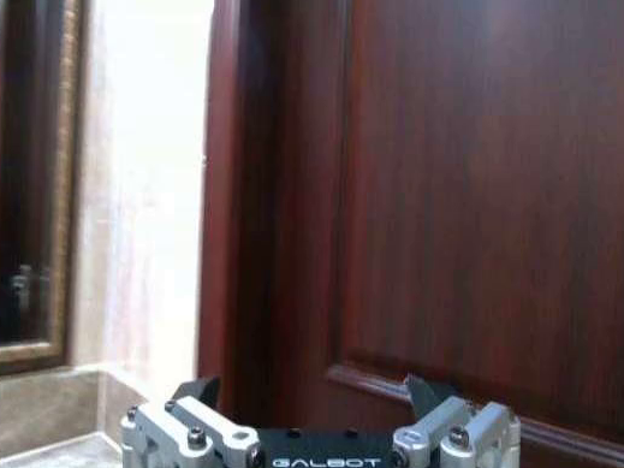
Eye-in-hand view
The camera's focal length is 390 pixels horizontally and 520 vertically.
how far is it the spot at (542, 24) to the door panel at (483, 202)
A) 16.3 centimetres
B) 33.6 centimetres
A)
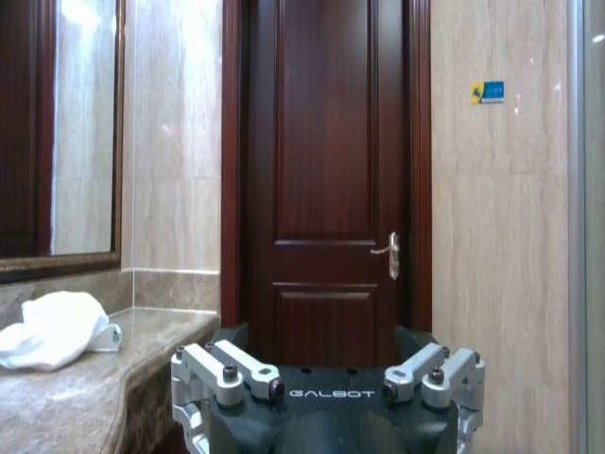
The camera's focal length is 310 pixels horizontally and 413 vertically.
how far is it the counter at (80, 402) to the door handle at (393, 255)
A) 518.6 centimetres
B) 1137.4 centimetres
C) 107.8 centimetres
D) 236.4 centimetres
C)
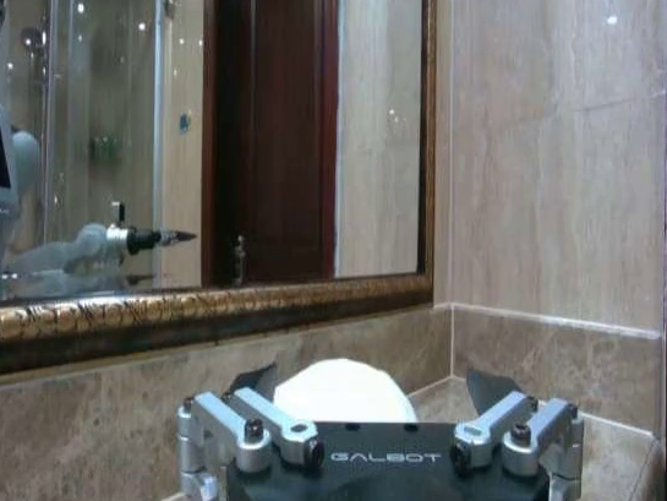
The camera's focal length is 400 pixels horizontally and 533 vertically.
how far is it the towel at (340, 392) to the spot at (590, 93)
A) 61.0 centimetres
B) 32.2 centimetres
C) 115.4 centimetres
A)
